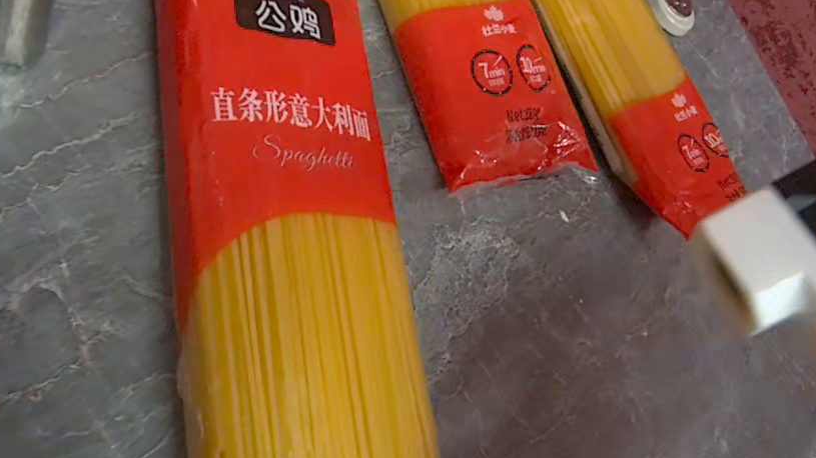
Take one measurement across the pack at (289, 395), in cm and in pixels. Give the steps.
Actual size ≈ 7.9 cm
Edge pixels: (183, 404), (426, 384)
Size in pixels = sqrt((426 - 183)^2 + (404 - 384)^2) = 244 px
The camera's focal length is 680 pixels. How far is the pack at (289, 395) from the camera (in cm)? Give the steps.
Depth = focal length * actual size / size in pixels = 680 * 7.9 / 244 = 22.0 cm
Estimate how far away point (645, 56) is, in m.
0.357
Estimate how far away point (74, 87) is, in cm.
23.1
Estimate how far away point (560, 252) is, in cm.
31.7
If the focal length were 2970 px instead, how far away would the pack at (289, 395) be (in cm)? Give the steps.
Depth = focal length * actual size / size in pixels = 2970 * 7.9 / 244 = 96.2 cm
